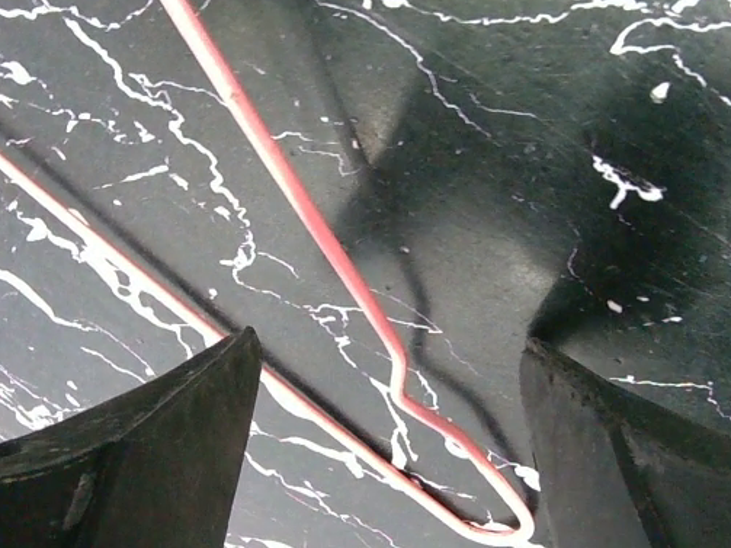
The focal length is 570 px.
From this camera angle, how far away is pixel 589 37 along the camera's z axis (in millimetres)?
105

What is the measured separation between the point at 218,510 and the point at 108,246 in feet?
0.355

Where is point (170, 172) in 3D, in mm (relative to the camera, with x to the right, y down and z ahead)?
(-55, -29, 163)

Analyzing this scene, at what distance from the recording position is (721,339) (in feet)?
0.415

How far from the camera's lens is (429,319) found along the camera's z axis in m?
0.156

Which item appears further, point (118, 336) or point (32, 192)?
point (118, 336)

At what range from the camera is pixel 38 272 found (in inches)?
8.47

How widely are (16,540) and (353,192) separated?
0.103 m

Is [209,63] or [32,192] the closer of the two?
[209,63]

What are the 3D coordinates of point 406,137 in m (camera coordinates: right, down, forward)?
(0.009, -0.031, 0.130)

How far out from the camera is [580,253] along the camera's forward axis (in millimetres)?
129

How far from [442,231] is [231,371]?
59mm

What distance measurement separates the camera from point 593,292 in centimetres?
13.3

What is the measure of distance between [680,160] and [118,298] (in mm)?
180

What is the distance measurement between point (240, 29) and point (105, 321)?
131 mm

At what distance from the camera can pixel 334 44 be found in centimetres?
12.5

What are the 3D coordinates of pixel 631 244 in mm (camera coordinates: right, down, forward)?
(59, -6, 123)

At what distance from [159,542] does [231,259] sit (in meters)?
0.096

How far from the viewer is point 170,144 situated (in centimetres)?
15.7

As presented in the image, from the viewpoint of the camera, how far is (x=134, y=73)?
0.149m

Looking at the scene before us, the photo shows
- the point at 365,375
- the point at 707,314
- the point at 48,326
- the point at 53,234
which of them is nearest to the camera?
the point at 707,314

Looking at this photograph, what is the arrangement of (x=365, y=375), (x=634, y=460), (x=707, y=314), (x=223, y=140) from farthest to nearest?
1. (x=365, y=375)
2. (x=223, y=140)
3. (x=707, y=314)
4. (x=634, y=460)
